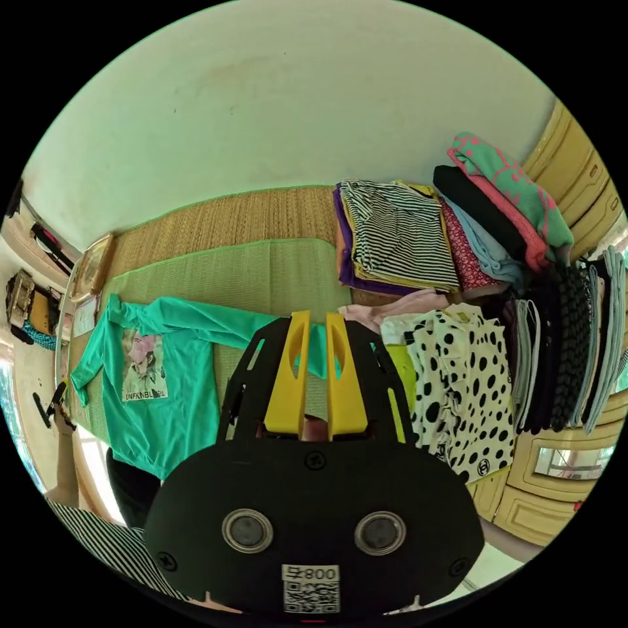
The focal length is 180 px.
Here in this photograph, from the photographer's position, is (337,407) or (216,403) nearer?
(337,407)

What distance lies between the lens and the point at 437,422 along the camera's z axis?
196 mm

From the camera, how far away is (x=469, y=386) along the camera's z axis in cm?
20.0

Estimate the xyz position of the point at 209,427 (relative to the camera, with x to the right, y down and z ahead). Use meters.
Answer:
(-0.248, 0.253, 0.342)

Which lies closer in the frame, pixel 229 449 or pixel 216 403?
pixel 229 449

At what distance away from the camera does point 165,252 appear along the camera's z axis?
481 millimetres

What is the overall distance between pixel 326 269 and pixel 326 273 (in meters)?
0.014

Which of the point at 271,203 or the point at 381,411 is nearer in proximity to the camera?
the point at 381,411

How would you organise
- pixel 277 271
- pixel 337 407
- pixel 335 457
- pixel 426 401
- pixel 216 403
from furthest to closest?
1. pixel 277 271
2. pixel 216 403
3. pixel 426 401
4. pixel 337 407
5. pixel 335 457

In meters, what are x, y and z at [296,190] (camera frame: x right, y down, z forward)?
(-0.067, -0.451, 0.554)

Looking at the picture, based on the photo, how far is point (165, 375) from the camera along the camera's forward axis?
0.376 metres

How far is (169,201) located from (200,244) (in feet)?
0.981

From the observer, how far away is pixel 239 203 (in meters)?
0.531

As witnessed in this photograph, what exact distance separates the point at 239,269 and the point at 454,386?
0.532 m

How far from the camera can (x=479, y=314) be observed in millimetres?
244

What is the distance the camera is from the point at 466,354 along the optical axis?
213mm

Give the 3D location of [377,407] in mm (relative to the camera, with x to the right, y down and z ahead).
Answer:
(24, 35, 64)

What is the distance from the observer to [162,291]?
444 mm

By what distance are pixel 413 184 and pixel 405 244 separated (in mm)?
394

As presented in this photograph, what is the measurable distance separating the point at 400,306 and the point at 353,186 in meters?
0.349

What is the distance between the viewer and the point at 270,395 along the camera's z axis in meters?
0.068

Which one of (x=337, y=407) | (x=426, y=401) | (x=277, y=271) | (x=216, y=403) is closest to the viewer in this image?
(x=337, y=407)

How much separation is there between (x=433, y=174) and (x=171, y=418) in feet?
3.743
